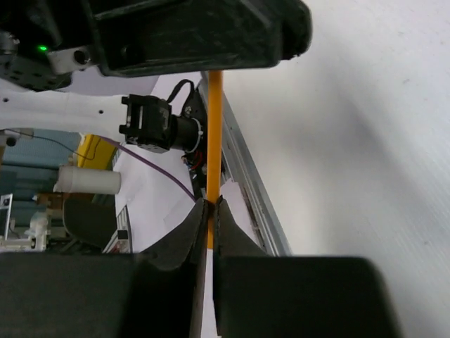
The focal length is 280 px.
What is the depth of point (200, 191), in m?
0.507
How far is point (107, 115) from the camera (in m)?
0.416
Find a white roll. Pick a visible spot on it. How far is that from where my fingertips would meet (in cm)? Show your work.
Where the fingertips would meet: pixel (213, 204), depth ≈ 14.9 cm
White roll: pixel (74, 179), depth ≈ 83.8 cm
Forward = object depth - fingertip depth = 83.8 - 14.9 = 68.9 cm
Right of the fingertips ≈ -45.7 cm
Down from the fingertips ≈ 0.2 cm
Distance = √(forward² + right² + down²) = √(68.9² + (-45.7)² + 0.2²) = 82.7 cm
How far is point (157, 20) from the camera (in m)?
0.105
